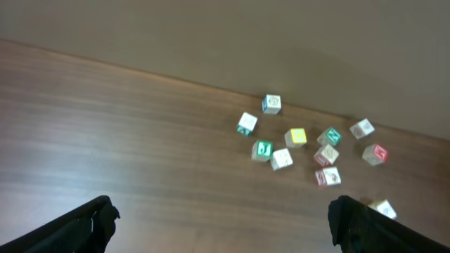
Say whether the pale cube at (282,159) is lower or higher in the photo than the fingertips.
The pale cube at (282,159) is higher in the photo.
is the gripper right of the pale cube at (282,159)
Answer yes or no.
No.
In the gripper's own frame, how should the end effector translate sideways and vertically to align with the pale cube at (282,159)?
It's 0.106 m to the right and 0.170 m down in the gripper's frame.
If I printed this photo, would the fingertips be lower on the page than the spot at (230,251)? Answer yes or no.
No.
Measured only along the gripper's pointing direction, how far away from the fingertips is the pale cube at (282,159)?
Roughly 0.287 m ahead of the tips.
